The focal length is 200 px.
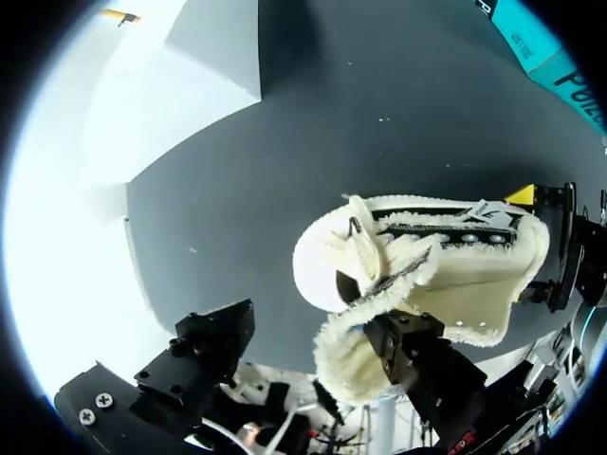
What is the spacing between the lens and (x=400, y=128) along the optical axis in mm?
158

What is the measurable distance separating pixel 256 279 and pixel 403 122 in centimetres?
23.5

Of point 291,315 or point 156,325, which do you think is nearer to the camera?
point 291,315

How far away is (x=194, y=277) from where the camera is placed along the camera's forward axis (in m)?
0.266

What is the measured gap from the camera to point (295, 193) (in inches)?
7.81

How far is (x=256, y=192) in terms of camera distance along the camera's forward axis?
0.209m

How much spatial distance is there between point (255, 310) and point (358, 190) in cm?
19.3

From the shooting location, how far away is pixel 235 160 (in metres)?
0.209

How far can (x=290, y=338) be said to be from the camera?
0.238 m

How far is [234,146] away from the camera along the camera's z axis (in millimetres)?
206

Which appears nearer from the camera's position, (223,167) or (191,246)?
(223,167)

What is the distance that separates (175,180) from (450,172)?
0.344 meters

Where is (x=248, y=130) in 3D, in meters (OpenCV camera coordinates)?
(-0.067, -0.115, 0.198)

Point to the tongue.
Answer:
(379,283)

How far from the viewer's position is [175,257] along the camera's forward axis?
0.890 ft

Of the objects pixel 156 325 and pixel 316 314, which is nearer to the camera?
pixel 316 314

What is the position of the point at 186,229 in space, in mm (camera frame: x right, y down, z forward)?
(-176, -4, 252)

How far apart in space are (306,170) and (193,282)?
0.778 feet
